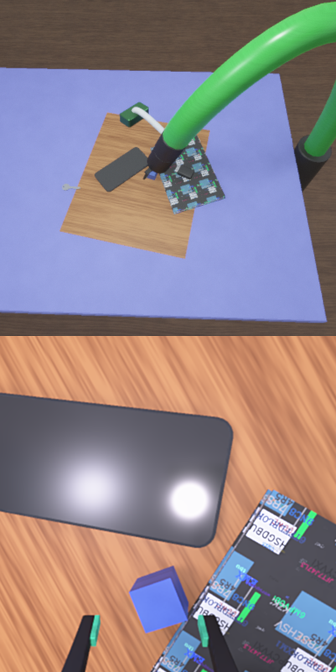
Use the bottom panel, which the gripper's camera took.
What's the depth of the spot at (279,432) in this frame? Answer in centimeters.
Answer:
16
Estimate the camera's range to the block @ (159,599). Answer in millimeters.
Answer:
150
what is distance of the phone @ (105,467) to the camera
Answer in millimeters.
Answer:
162
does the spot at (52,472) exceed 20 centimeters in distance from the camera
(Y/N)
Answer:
N
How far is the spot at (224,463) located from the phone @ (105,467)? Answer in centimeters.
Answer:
6
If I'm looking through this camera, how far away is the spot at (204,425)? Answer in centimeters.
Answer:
16
